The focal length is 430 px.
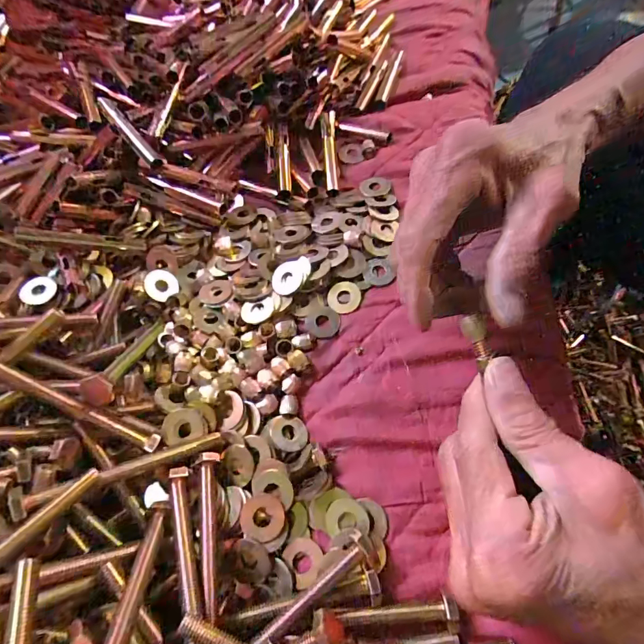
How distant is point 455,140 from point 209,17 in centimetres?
31.7

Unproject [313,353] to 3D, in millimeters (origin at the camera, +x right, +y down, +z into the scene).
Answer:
(-6, 22, 297)

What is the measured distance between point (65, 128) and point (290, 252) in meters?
0.22

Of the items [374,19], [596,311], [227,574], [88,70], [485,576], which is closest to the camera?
[485,576]

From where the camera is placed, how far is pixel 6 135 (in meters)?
0.36

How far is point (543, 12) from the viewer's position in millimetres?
1185

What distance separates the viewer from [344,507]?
0.795 ft

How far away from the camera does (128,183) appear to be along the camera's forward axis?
347mm

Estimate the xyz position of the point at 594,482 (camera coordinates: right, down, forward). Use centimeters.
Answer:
(10.0, 5.9, 15.8)

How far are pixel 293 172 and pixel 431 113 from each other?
0.447 feet

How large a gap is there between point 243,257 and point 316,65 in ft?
0.61

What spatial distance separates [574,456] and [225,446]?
0.609ft

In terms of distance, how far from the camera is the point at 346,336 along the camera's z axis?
0.983 ft

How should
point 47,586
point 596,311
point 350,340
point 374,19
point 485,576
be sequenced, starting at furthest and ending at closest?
point 596,311
point 374,19
point 350,340
point 47,586
point 485,576

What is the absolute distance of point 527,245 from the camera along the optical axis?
0.20 meters

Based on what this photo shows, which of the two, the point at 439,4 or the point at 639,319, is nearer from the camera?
the point at 439,4

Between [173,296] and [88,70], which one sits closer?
[173,296]

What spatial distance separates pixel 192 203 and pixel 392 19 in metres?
0.32

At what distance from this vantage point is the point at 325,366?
11.57 inches

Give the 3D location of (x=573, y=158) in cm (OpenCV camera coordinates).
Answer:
(12.3, -8.0, 20.9)

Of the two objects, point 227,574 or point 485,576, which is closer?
point 485,576

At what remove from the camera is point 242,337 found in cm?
30.4

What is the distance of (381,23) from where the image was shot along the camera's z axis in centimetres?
46.1
